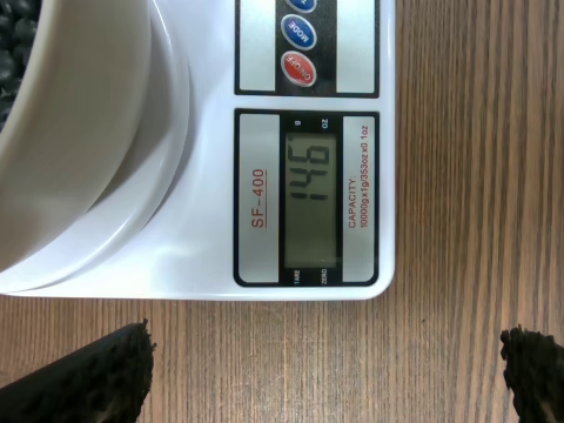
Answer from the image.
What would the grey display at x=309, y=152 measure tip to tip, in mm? 51
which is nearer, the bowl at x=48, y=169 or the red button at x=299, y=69 bowl
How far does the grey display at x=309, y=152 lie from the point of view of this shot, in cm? 14.7
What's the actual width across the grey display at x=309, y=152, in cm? 1.9
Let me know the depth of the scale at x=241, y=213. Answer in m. 0.146
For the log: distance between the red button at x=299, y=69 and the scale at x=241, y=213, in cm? 6.0
